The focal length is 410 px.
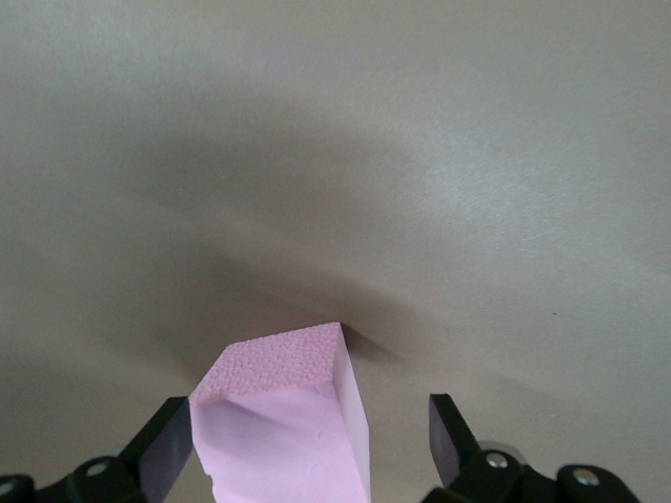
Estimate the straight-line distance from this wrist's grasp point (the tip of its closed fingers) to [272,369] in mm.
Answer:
20

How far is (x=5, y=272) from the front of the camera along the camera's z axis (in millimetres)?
207

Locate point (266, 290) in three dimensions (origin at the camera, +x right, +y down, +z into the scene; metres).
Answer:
(-0.035, 0.019, 0.201)

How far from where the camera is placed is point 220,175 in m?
0.19

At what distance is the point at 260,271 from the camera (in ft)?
0.65

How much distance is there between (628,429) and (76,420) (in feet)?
0.97

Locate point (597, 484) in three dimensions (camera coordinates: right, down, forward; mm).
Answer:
(59, 53, 92)

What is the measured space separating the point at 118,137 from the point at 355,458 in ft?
0.58

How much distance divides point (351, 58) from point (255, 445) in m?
0.16

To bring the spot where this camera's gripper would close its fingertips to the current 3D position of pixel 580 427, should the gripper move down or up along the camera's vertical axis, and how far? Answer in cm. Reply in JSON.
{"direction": "down", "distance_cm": 3.0}

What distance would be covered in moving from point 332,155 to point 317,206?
0.03m

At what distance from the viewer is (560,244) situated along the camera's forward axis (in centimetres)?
18.8

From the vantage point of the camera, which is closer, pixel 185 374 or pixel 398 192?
pixel 398 192

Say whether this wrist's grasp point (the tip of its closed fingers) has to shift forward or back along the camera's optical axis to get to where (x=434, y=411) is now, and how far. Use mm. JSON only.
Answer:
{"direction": "back", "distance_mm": 25}

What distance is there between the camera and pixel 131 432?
222 mm

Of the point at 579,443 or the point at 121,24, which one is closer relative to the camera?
the point at 121,24

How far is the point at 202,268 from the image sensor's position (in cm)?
20.0

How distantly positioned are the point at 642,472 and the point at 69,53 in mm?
349

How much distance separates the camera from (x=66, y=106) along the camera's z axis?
0.616ft

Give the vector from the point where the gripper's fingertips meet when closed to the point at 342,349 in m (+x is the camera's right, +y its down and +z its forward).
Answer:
(0.013, -0.015, 0.025)

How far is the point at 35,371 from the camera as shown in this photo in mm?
218

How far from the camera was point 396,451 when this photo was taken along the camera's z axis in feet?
0.71

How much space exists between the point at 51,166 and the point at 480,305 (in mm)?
218

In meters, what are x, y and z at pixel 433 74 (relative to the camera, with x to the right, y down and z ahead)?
(0.042, -0.078, 0.176)

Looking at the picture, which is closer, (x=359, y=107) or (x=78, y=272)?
(x=359, y=107)
